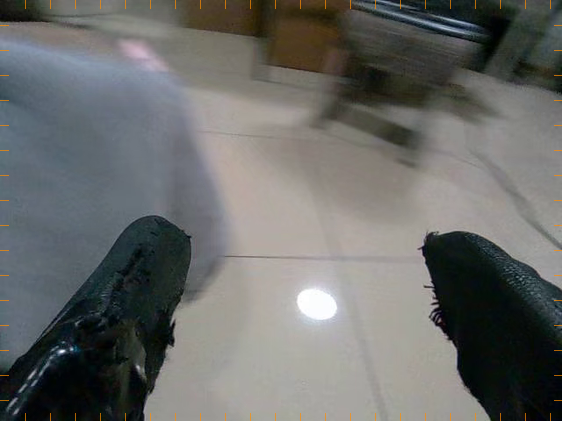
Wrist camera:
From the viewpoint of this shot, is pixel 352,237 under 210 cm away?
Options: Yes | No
Yes
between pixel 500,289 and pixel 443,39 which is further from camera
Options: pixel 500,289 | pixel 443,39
pixel 443,39
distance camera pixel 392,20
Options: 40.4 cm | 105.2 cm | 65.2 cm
105.2 cm
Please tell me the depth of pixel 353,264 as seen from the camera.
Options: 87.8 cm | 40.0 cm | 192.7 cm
87.8 cm
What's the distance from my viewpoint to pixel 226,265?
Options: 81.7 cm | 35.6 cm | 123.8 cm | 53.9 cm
81.7 cm
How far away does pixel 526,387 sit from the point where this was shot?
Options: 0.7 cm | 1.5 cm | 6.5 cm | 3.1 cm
6.5 cm
